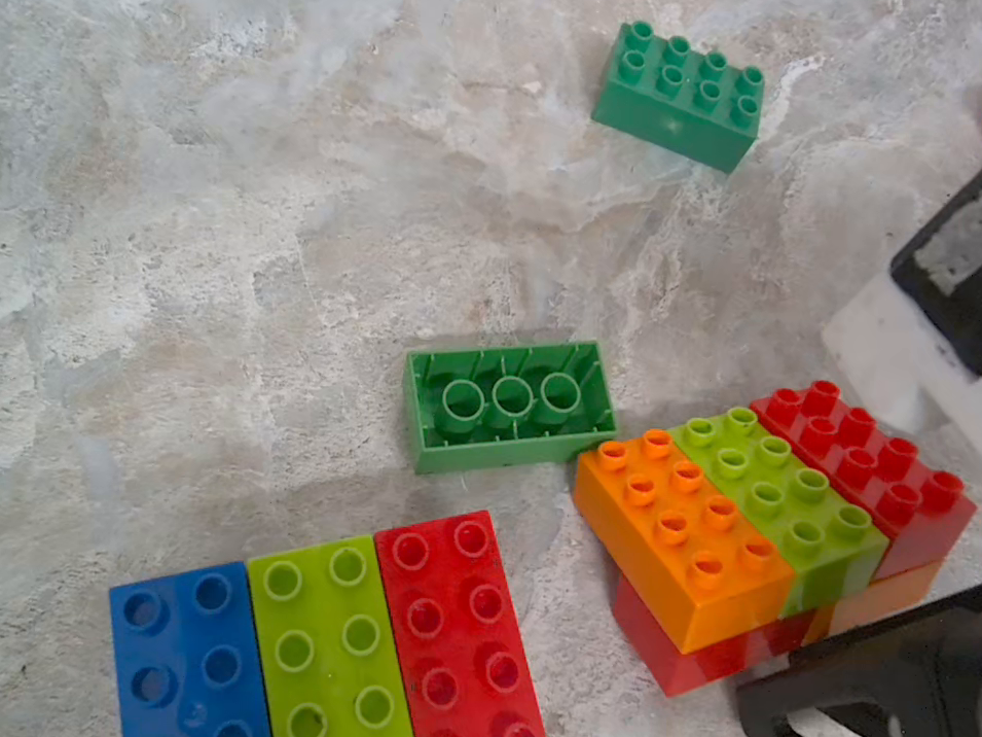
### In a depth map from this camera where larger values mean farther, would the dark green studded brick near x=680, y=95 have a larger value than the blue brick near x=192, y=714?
yes

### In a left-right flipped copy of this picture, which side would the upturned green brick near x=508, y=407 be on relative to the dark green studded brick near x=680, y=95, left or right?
right

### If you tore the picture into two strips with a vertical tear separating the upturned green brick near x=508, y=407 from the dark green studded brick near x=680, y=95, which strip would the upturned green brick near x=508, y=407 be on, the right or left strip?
left

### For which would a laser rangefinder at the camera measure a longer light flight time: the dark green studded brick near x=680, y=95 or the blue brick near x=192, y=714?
the dark green studded brick

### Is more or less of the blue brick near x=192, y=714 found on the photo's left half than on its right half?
more

